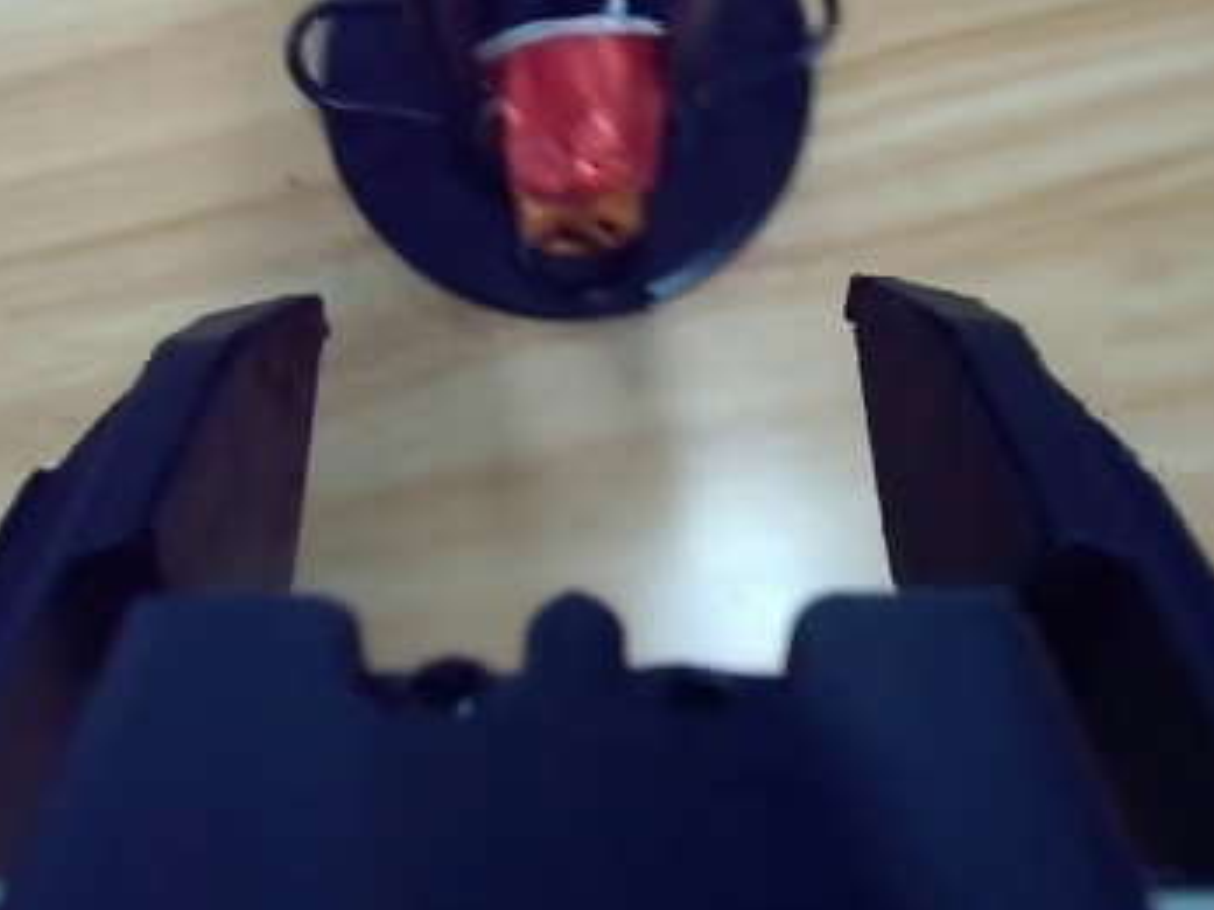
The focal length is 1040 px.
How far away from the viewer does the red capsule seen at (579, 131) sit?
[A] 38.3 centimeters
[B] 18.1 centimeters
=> B
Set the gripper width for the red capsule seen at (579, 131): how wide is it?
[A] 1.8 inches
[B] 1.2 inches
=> B
